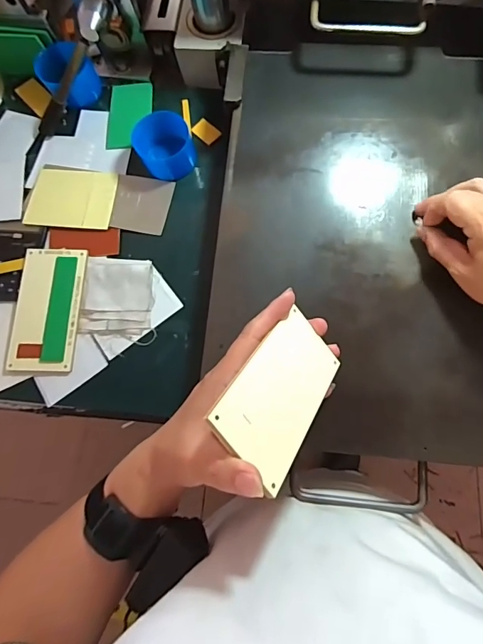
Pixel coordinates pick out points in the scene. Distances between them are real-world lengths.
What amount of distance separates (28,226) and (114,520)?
329 millimetres

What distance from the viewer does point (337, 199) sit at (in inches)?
15.87

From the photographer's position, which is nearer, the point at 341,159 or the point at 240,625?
the point at 240,625

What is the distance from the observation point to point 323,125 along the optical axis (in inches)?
16.39

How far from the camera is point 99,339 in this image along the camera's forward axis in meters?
0.464

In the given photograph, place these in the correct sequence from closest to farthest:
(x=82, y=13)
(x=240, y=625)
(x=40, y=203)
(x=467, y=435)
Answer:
(x=240, y=625) → (x=467, y=435) → (x=82, y=13) → (x=40, y=203)

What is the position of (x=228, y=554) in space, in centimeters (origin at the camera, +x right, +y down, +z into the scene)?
(-0.8, 16.4, 33.4)

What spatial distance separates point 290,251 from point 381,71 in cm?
23.4

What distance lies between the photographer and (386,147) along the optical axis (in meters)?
0.403

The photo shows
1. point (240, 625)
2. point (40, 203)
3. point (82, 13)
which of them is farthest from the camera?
point (40, 203)

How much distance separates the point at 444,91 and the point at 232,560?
1.569 ft

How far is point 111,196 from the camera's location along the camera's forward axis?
0.487 meters

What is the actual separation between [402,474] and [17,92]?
4.273 feet

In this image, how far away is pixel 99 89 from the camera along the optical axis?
20.27 inches

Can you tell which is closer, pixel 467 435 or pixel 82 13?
pixel 467 435

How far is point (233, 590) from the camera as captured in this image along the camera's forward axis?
29.7cm

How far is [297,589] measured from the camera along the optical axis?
0.949 feet

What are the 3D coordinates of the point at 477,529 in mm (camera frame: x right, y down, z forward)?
(659, 562, 1226)

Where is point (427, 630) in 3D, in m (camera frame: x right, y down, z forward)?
(0.105, 0.168, 0.256)

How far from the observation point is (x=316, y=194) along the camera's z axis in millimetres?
407

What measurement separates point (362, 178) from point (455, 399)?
0.224 m

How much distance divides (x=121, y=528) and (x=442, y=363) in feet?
0.964

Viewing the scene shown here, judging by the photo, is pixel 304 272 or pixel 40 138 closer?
pixel 304 272
